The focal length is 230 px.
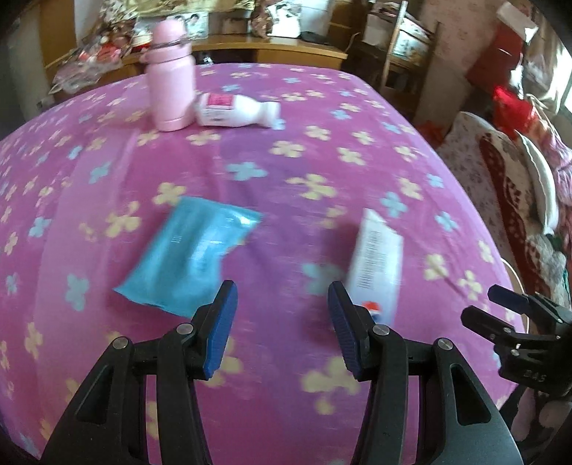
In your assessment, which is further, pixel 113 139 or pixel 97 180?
pixel 113 139

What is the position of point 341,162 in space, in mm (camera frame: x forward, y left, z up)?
(287, -74, 94)

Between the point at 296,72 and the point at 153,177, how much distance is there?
0.485m

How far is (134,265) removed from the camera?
16.8cm

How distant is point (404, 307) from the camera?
0.187m

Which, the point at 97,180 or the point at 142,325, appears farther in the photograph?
the point at 97,180

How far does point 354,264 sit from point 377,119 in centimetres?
36.6

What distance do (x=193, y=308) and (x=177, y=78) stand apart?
0.274 meters

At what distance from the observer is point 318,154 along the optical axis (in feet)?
0.947

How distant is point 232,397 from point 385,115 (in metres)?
0.551

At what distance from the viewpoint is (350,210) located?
0.242 metres

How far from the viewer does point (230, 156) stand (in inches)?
10.28

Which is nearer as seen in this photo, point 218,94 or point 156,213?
point 156,213

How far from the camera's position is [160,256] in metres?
0.159

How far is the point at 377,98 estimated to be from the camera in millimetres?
491

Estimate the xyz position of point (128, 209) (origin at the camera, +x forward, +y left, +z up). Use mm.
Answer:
(198, 167, 25)

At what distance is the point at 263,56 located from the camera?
97.7 centimetres
